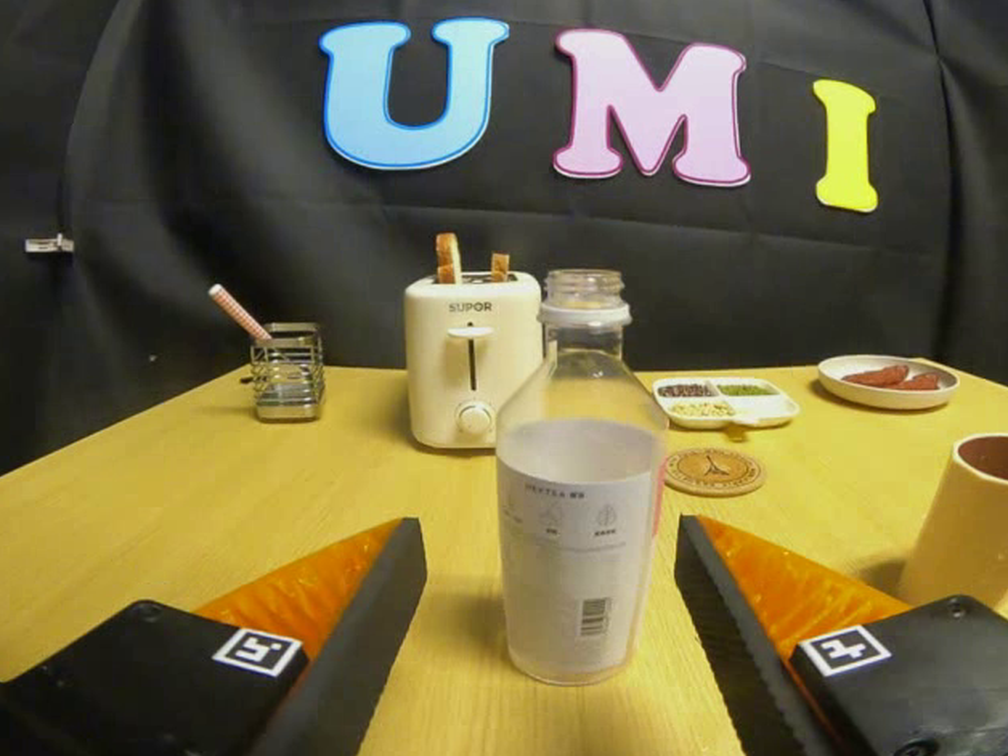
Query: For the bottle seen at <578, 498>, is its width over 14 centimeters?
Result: No
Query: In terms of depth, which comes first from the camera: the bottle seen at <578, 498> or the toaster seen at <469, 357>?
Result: The bottle, by the look of it.
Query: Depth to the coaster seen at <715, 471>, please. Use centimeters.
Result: 40.8 centimeters from the camera.
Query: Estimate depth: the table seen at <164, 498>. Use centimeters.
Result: Around 29.9 centimeters.
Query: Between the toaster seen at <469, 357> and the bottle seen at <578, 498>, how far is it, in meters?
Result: It comes to 0.282 meters.
